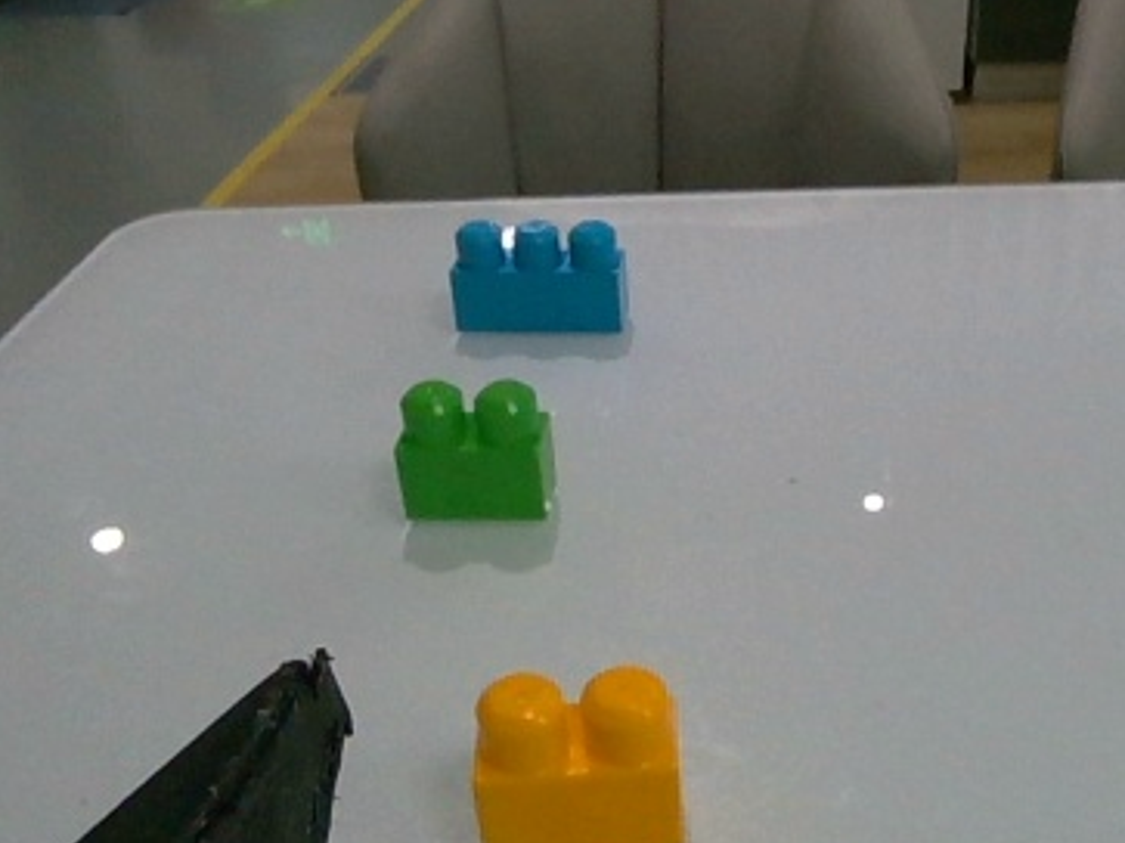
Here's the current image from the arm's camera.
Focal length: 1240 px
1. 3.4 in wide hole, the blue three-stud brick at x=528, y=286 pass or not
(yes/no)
Yes
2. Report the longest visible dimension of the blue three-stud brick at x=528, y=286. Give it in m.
0.099
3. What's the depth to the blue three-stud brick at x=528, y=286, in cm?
69.6
